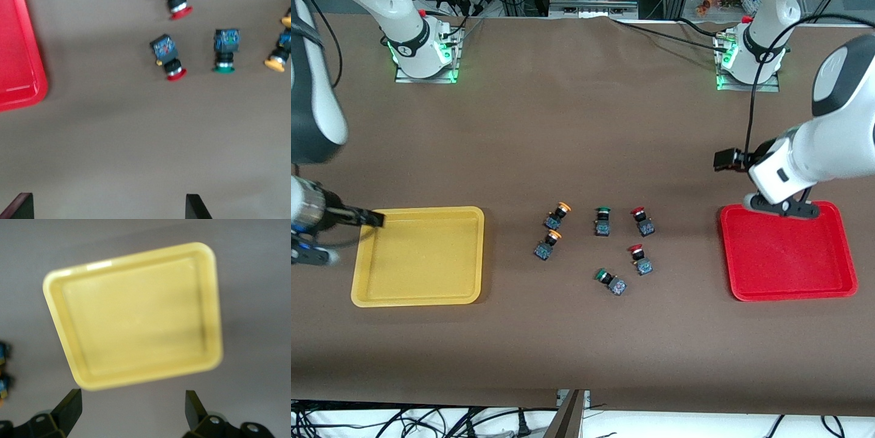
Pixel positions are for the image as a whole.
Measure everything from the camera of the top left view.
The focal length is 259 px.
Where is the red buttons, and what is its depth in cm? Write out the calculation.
Position in the image: (166, 59)
Edges: (159, 37), (176, 79)
Span in pixels = √((176 - 159)² + (79 - 37)²) = 45 px
Actual span ≈ 8.1 cm
Distance from the camera = focal length × actual span / span in pixels = 259 × 8.1 / 45 = 46.6 cm
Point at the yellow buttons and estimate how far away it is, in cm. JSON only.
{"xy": [285, 48], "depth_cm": 48.9}
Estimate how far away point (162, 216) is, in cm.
62.0
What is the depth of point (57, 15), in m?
0.41
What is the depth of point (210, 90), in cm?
51.4
